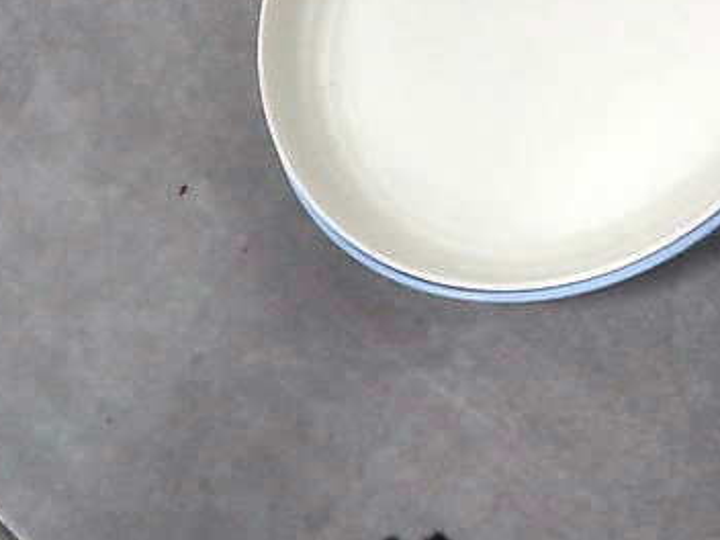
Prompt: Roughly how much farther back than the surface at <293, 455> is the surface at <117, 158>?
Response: About 7.8 cm.

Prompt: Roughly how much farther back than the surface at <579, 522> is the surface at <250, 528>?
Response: About 4.6 cm.

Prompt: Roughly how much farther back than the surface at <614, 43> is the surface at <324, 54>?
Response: About 5.1 cm.

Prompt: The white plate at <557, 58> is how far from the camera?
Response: About 33.9 cm.

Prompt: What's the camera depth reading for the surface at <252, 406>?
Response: About 35.0 cm.

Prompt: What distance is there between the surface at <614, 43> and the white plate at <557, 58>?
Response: About 2.1 cm.

